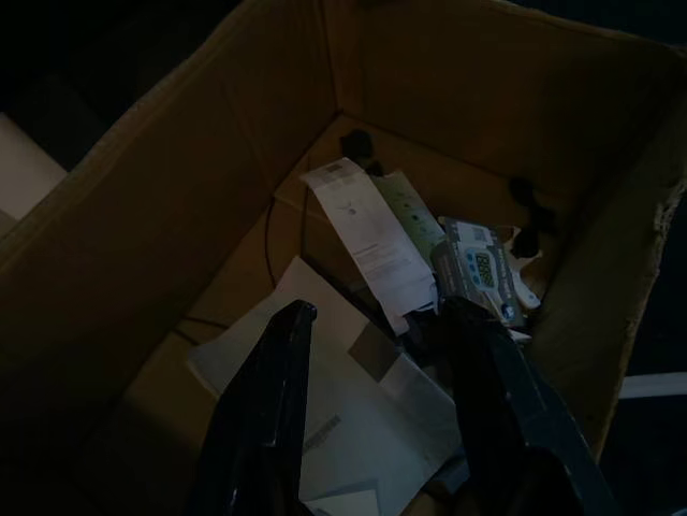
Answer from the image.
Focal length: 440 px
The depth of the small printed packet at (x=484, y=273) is 36 centimeters.
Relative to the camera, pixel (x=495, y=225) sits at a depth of 41 centimeters.
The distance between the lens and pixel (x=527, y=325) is 37 centimeters.
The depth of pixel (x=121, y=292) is 31 centimeters.
